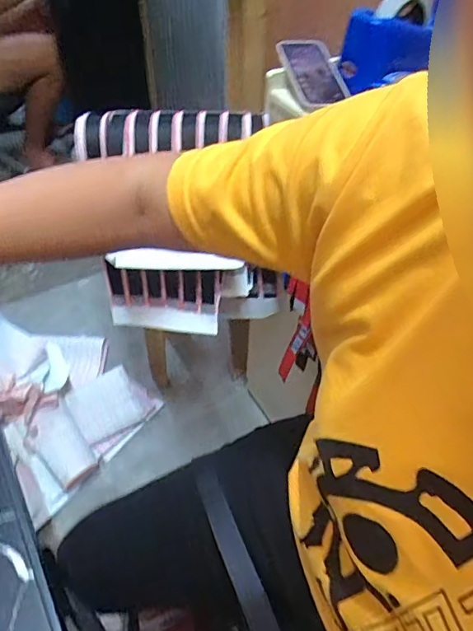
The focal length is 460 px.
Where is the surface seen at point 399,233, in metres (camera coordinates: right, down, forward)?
(0.087, -0.044, 0.247)

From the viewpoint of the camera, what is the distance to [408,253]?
24.6cm

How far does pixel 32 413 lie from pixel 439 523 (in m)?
1.014

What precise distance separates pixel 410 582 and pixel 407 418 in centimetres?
9.8

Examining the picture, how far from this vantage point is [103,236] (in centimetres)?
40.0

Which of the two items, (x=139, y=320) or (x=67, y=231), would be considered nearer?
(x=67, y=231)

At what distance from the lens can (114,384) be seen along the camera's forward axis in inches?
48.36

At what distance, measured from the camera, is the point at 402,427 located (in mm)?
259

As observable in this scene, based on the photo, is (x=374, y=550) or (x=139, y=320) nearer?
(x=374, y=550)

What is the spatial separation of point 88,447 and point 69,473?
2.79 inches

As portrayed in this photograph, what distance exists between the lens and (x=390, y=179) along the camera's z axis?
24.7cm

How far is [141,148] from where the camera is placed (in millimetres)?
720

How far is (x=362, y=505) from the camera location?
284 mm

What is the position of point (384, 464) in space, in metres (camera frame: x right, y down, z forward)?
(0.087, 0.087, 0.270)

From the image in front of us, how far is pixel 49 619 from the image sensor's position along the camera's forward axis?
1.144ft

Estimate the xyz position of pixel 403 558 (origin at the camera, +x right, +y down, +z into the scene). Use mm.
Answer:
(97, 142, 269)

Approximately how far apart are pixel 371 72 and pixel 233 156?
1.533ft

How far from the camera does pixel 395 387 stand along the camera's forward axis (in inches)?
10.10

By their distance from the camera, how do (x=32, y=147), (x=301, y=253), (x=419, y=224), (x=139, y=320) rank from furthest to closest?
(x=32, y=147) > (x=139, y=320) > (x=301, y=253) > (x=419, y=224)

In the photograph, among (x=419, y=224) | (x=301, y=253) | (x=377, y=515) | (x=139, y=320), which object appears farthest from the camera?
(x=139, y=320)

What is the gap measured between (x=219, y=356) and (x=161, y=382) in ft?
0.563

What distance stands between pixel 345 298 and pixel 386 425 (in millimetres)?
78

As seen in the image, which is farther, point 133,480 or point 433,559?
point 133,480
